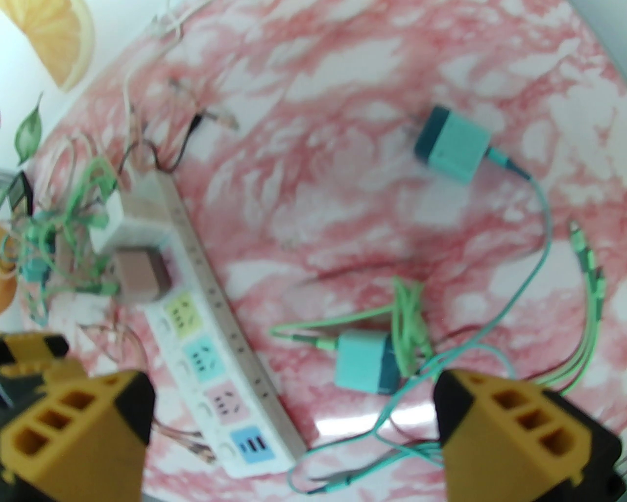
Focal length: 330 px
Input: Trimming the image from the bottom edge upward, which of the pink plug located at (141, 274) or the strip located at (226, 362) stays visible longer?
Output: The pink plug
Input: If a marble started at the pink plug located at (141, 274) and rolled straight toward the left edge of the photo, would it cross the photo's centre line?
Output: No
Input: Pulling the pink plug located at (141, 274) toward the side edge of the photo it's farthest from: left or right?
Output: Right
